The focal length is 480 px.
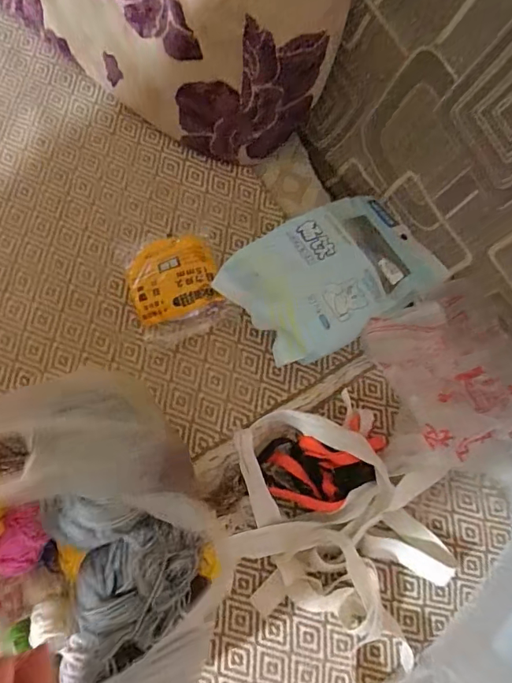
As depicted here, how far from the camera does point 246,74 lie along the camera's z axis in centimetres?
53.6

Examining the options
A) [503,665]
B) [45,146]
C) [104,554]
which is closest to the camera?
[104,554]

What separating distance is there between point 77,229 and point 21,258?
7.4 centimetres

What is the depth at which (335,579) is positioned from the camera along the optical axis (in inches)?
19.21

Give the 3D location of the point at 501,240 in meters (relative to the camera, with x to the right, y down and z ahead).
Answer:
(0.257, -0.106, 0.501)

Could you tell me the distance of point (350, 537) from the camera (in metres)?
0.478

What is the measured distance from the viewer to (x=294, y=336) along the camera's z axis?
50.2 cm

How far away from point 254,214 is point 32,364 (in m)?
0.321

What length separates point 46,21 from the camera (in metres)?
0.618

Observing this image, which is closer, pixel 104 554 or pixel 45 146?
pixel 104 554

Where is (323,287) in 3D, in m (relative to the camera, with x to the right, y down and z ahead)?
(0.072, -0.058, 0.512)

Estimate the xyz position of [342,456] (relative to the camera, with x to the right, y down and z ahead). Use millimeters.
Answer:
(86, 115, 478)

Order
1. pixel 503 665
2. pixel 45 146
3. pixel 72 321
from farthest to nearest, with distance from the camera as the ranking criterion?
pixel 45 146
pixel 72 321
pixel 503 665

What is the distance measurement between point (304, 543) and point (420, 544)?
0.125 metres

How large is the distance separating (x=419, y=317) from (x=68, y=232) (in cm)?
42.7

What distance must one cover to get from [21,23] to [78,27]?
12.8 centimetres

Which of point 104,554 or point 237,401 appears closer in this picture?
point 104,554

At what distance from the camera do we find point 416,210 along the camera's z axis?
1.855 feet

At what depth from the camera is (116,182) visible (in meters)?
0.613

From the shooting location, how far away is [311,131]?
0.628 metres

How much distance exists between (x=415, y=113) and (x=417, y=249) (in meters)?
0.151

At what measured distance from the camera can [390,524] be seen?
508 millimetres
